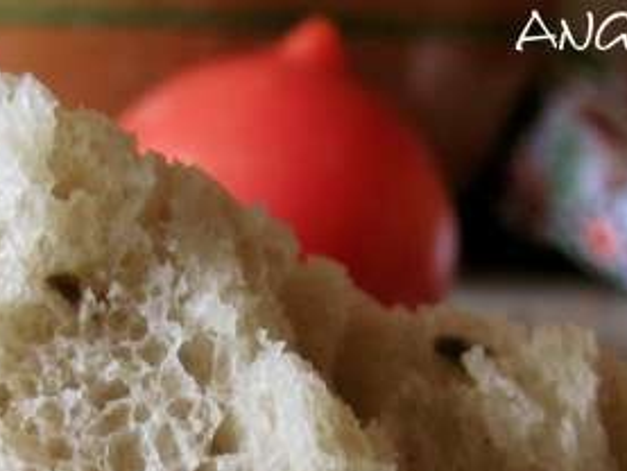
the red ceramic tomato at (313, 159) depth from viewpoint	44 cm
